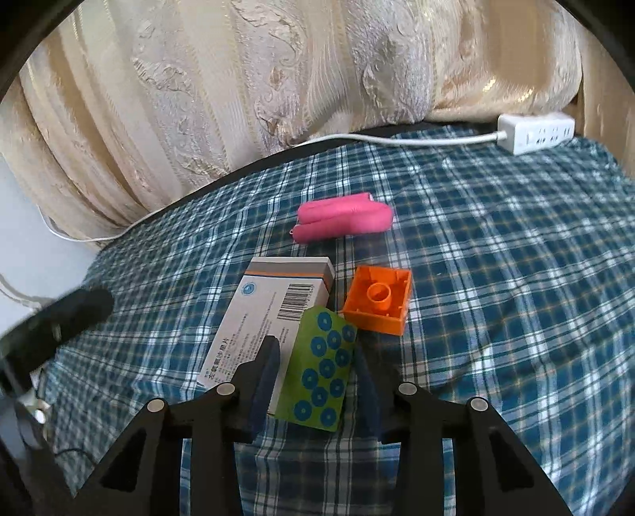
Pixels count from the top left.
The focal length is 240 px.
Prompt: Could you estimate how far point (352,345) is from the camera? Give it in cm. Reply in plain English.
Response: Point (352,345) is at a depth of 12.7 cm.

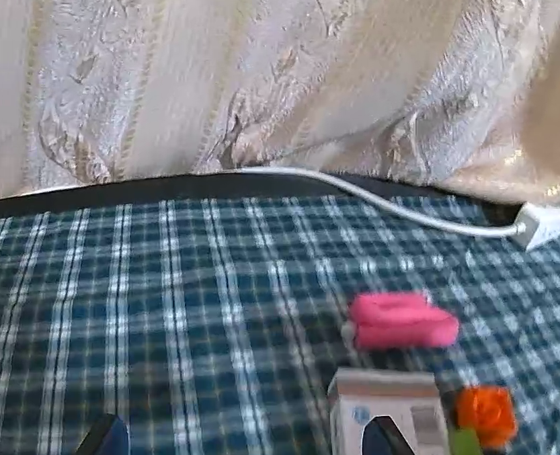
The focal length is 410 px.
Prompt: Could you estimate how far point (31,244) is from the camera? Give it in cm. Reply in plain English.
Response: Point (31,244) is at a depth of 29.6 cm.

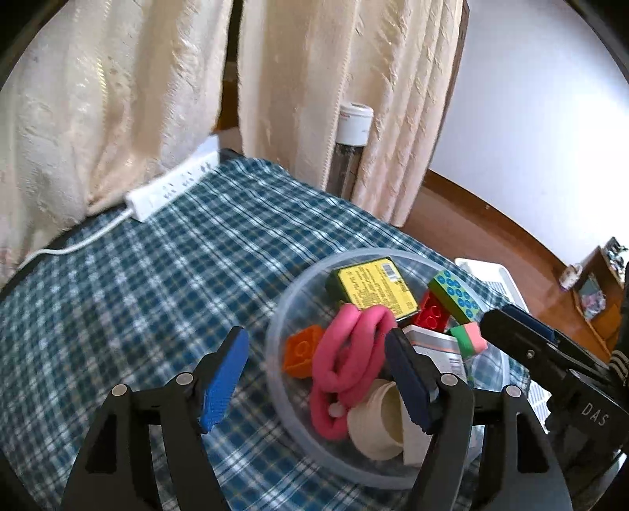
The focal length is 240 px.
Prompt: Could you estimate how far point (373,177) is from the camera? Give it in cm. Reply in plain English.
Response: Point (373,177) is at a depth of 104.0 cm.

